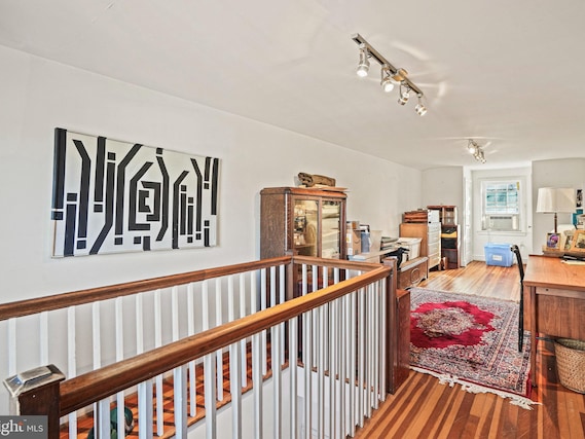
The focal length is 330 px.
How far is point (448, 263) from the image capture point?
23.9 ft

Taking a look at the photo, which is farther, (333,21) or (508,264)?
(508,264)

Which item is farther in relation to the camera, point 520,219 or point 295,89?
point 520,219

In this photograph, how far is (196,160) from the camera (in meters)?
2.94

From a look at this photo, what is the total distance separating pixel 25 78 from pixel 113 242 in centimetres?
114

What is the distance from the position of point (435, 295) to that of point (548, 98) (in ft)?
10.3

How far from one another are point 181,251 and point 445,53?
245cm

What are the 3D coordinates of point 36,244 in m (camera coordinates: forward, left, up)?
(2.14, 1.60, -0.15)

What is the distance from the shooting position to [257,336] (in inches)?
56.7

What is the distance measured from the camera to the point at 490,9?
1.54 m

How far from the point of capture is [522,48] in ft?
6.26

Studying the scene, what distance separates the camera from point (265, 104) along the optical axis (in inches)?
117

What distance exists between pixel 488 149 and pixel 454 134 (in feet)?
4.42

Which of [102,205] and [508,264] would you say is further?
[508,264]

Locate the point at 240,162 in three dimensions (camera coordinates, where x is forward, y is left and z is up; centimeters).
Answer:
(334, 52, 57)

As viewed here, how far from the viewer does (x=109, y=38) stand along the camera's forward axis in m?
1.89

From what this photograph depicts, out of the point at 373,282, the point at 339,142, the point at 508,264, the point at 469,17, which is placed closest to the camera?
the point at 469,17

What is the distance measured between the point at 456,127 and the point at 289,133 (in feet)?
6.37

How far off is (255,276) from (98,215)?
47.8 inches

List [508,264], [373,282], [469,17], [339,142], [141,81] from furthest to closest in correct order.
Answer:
1. [508,264]
2. [339,142]
3. [141,81]
4. [373,282]
5. [469,17]

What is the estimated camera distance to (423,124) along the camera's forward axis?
144 inches

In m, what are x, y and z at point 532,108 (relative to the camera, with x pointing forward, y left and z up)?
(2.99, -2.22, 1.03)

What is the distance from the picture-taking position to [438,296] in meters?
4.91
